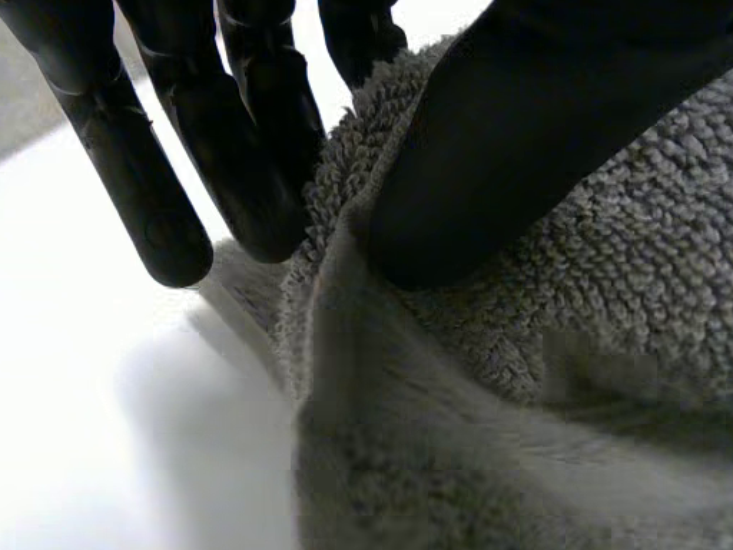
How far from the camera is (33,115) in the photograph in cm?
53.2

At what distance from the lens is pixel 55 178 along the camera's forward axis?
0.459 m

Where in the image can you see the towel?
[566,393]

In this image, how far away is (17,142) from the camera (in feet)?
1.743

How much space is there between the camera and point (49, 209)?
1.378ft
